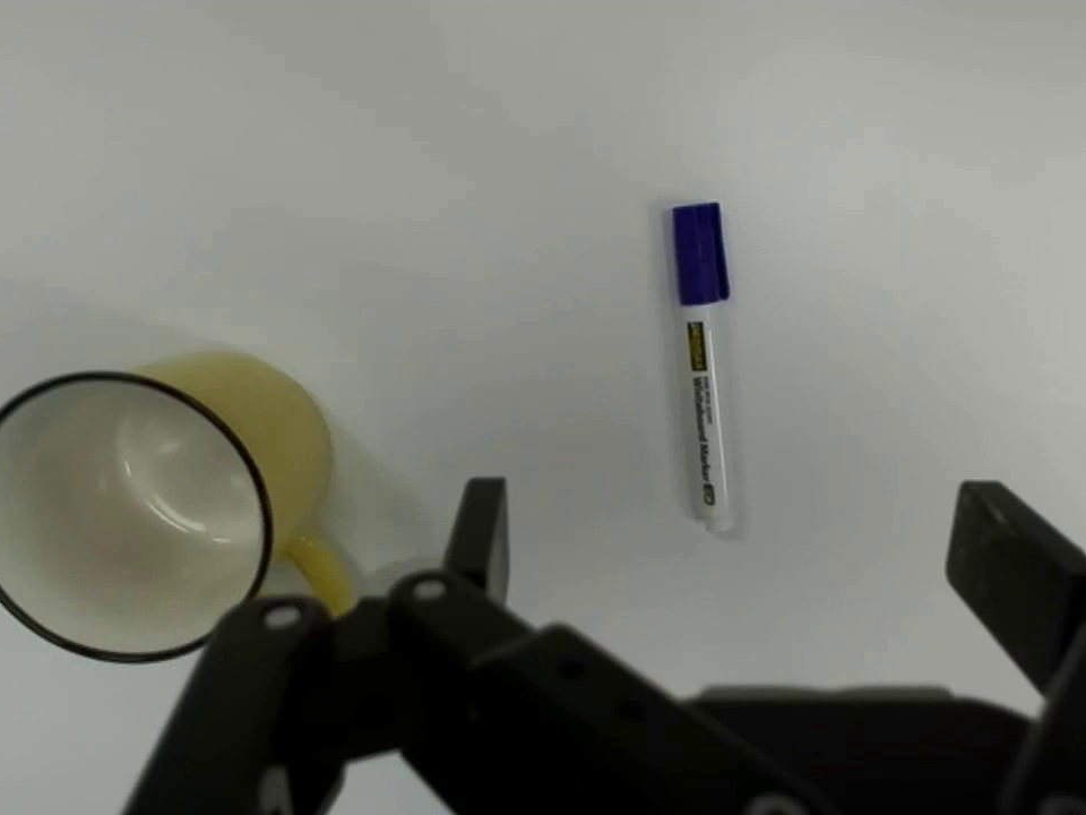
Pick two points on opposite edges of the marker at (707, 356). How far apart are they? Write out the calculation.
Physical span ≈ 12.9 cm
Endpoints: (697, 203), (720, 531)
Apparent span = √((720 − 697)² + (531 − 203)²) = 329 px
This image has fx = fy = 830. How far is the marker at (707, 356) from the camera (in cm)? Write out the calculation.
Depth = focal length × physical span ÷ apparent span = 830 × 12.9 ÷ 329 = 32.5 cm
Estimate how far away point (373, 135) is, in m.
0.313
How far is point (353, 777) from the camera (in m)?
0.380
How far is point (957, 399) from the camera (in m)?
0.338
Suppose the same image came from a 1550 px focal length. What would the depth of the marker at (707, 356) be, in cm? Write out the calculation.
Depth = focal length × physical span ÷ apparent span = 1550 × 12.9 ÷ 329 = 60.8 cm
